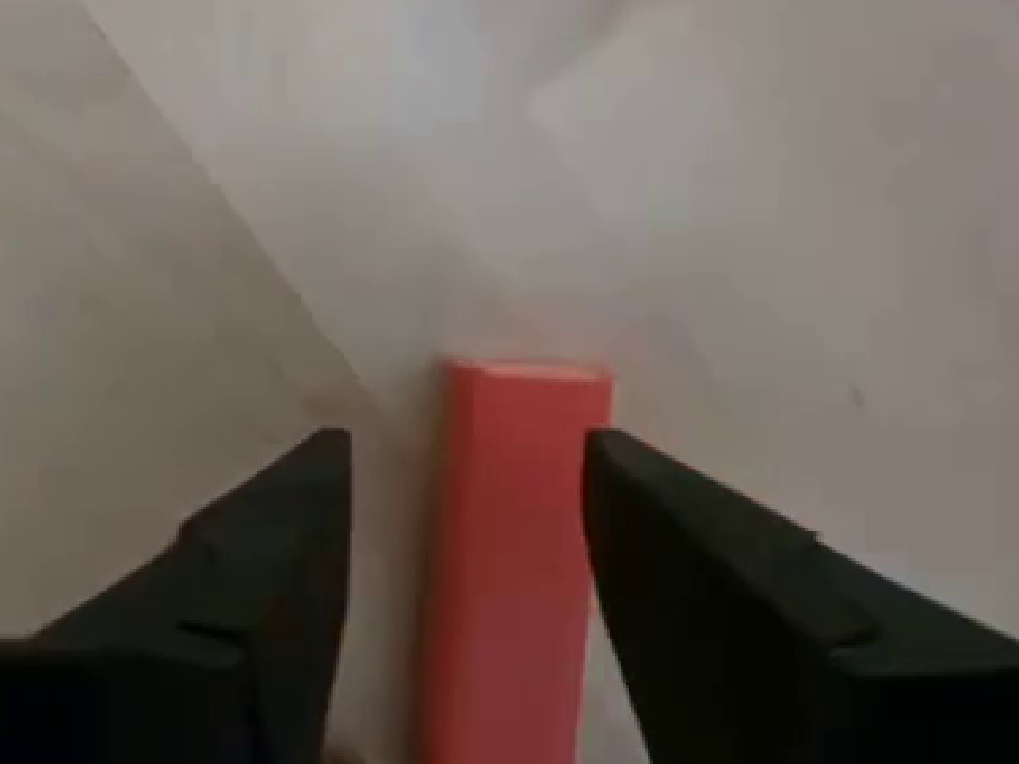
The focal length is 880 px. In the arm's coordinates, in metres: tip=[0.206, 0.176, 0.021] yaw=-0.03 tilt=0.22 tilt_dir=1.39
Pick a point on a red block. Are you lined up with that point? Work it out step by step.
Red block: pixel (508, 562)
Going straight down, the gripper lands at: (458, 412)
Error right in the picture ≈ 0.008 m
Error up in the picture ≈ -0.023 m
Picture right, in the arm's axes = (cos(yaw), sin(yaw)) = (cos(-0.03), sin(-0.03)) = (1.000, -0.030)
Picture up, in the arm's axes = (-sin(yaw), cos(yaw)) = (0.030, 1.000)
Move = error right * picture right + error up * picture up = 0.008 * (1.000, -0.030) + (-0.023) * (0.030, 1.000) = (0.007, -0.023) m
Target = tip + move = (0.206, 0.176) + (0.007, -0.023) = (0.213, 0.153) m
Distance to move = sqrt(0.007^2 + (-0.023)^2) = 0.024 m
Lined up (within 0.02 m)? 0.024 >= 0.02, so no
